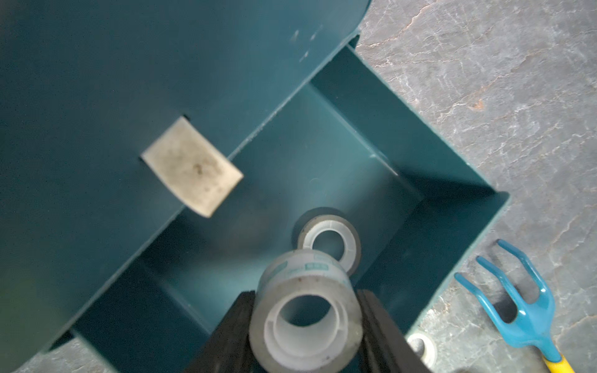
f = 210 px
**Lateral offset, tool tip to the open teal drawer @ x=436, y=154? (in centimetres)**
Maybe 8.5 cm to the right.

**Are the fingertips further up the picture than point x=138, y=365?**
Yes.

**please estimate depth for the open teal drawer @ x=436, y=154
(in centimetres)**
I'd say 13.2 cm.

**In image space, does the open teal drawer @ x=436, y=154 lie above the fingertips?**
Yes.

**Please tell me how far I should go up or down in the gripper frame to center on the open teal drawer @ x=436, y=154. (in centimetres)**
A correction of 4.4 cm up.

